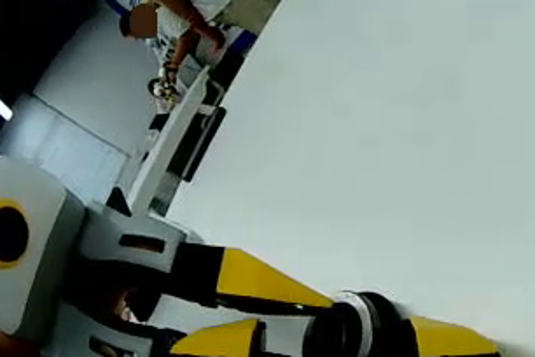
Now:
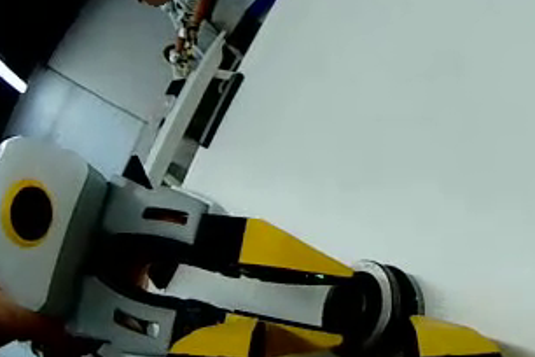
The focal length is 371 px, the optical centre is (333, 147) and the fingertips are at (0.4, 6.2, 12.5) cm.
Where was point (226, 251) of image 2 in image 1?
[203, 280]
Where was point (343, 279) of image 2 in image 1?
[322, 309]
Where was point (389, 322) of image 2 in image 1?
[369, 352]
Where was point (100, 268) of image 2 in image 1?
[76, 294]
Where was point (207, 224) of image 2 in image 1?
[184, 253]
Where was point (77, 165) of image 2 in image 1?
[55, 188]
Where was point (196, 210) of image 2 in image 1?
[173, 239]
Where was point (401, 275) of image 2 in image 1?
[381, 302]
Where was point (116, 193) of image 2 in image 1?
[93, 219]
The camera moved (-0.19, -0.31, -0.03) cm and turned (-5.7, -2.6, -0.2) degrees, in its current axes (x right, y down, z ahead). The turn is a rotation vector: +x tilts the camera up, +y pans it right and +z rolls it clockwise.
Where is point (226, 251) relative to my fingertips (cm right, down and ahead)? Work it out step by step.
Match in image 1: (203, 280)
Lens distortion: too large to triangulate
Depth ≈ 14.3 cm
Right of the camera ≈ -4.4 cm
Down from the camera ≈ 4.2 cm
From the fingertips = (right, down, depth) - fingertips = (-4.4, 4.2, 14.3) - (0.4, 6.2, 12.5) = (-4.8, -2.0, 1.8) cm
Between the fingers? no
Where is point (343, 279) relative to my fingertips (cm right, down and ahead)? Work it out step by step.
Match in image 1: (322, 309)
Lens distortion: too large to triangulate
Depth ≈ 13.9 cm
Right of the camera ≈ 0.4 cm
Down from the camera ≈ 5.2 cm
From the fingertips = (right, down, depth) - fingertips = (0.4, 5.2, 13.9) - (0.4, 6.2, 12.5) = (0.0, -1.0, 1.4) cm
Between the fingers? maybe
